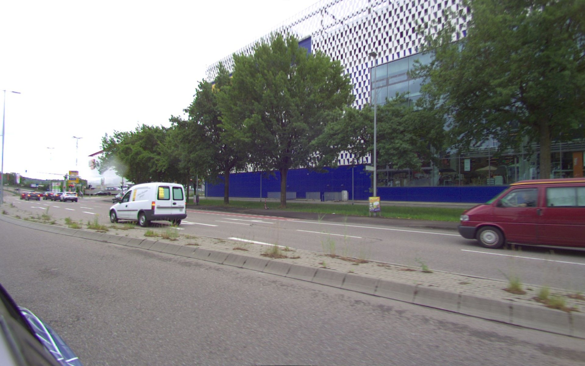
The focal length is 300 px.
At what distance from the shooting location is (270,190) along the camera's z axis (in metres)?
52.4

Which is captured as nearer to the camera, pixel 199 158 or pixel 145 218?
pixel 145 218

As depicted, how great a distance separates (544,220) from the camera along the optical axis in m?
7.72

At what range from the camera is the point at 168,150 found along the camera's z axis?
43.9 m

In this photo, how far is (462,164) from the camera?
1602 inches

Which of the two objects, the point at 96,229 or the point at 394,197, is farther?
the point at 394,197

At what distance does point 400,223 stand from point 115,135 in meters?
58.1

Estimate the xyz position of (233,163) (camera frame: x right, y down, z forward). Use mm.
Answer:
(-6542, -2082, 36364)

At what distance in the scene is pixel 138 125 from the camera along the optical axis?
5786cm

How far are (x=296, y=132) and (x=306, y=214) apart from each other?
6.76m

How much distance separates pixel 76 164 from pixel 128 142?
32427mm

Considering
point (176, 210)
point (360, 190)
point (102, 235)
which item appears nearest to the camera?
point (102, 235)

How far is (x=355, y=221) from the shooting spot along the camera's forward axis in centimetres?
1745

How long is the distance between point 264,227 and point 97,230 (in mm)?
6389

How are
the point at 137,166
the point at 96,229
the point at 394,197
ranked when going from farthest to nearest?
the point at 137,166 → the point at 394,197 → the point at 96,229

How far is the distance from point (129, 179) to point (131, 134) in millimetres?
8317

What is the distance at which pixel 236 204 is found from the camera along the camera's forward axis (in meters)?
42.1

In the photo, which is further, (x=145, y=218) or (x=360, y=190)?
(x=360, y=190)

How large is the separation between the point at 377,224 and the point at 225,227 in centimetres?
827

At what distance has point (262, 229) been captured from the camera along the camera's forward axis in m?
12.6

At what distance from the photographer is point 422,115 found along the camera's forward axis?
772 inches

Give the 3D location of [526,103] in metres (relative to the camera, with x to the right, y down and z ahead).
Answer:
(13.71, -4.36, 17.43)

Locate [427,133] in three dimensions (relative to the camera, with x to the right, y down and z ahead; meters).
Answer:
(10.27, -3.43, 22.30)
